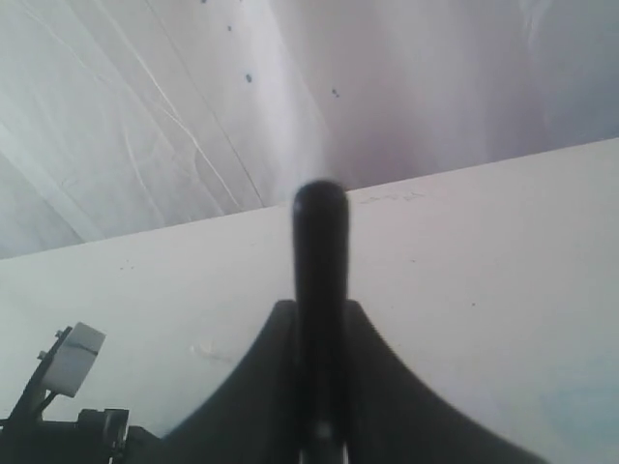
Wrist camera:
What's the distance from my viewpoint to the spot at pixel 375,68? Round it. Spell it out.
Twenty-two inches

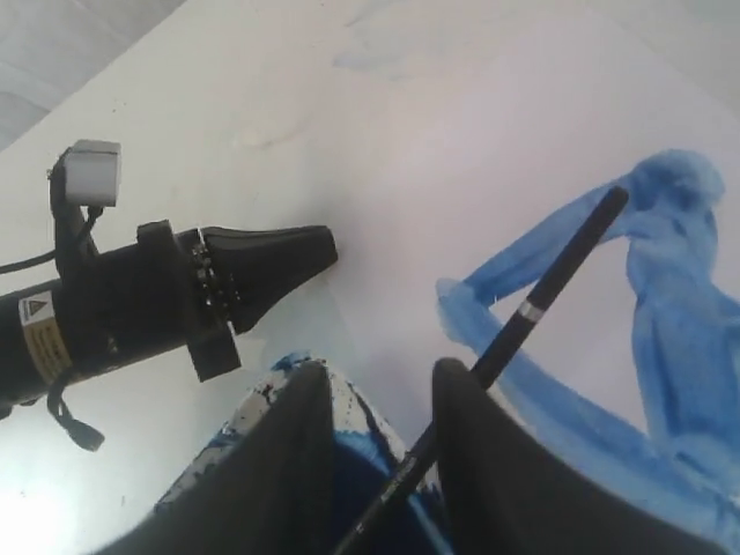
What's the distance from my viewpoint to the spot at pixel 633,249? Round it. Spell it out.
Ten inches

